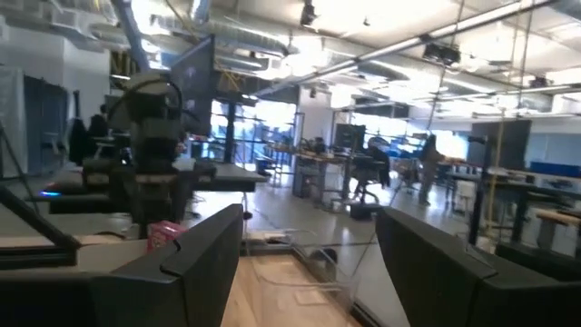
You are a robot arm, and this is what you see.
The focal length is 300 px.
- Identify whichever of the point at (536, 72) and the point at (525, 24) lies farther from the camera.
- the point at (536, 72)
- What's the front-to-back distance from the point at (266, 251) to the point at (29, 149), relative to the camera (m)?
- Roughly 3.48m farther from the camera.
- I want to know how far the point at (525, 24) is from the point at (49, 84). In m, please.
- About 6.62m, straight-line.
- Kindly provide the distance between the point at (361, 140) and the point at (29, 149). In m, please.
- Straight line: 4.96m.
